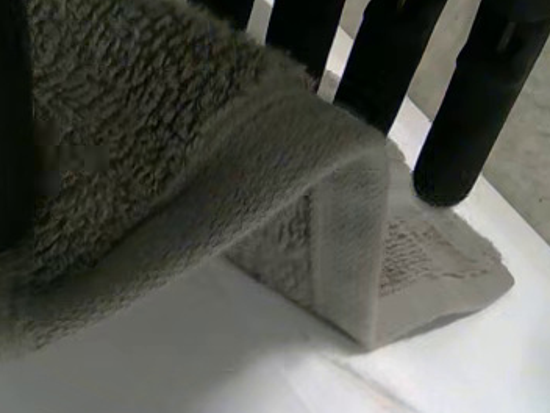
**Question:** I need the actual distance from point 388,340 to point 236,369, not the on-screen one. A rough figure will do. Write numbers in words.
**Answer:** three inches

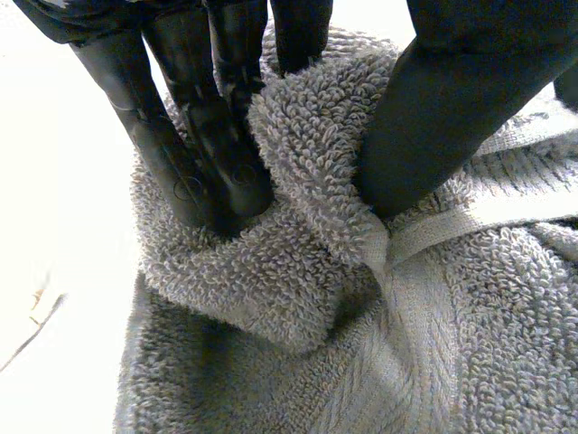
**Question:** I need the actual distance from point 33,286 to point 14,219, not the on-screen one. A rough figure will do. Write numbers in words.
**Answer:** three inches

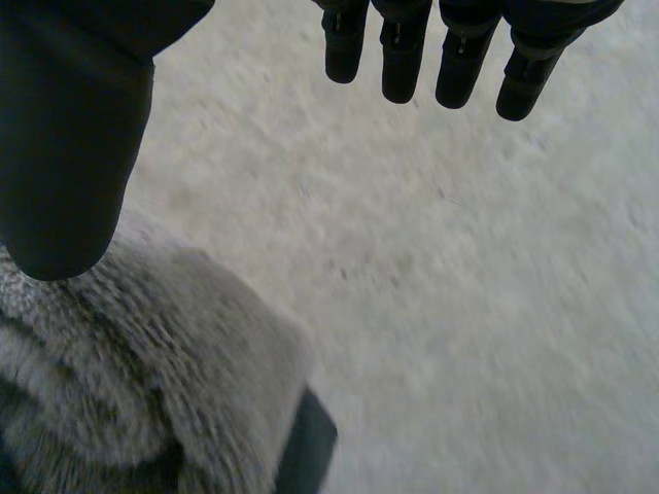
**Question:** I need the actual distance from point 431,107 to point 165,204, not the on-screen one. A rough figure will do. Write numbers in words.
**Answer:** sixteen inches

